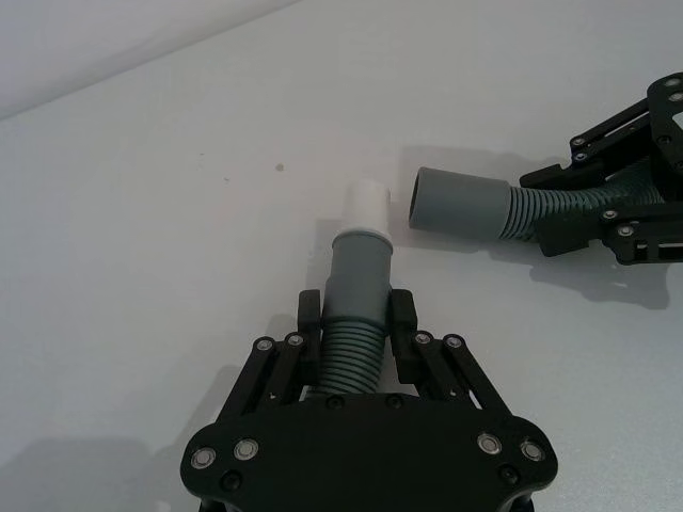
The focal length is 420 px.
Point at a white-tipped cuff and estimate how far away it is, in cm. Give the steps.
Position in the image: (360, 267)
Edges: (333, 254), (390, 260)
Size in the image = √((390 − 333)² + (260 − 254)²) = 57 px
Actual size ≈ 2.2 cm
Depth = focal length × actual size ÷ size in the image = 420 × 2.2 ÷ 57 = 16.2 cm
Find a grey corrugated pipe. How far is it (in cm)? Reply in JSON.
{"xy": [351, 362], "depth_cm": 14.0}
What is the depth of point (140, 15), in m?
0.287
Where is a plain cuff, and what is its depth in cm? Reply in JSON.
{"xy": [460, 203], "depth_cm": 16.6}
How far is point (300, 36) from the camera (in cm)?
29.8
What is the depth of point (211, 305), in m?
0.184
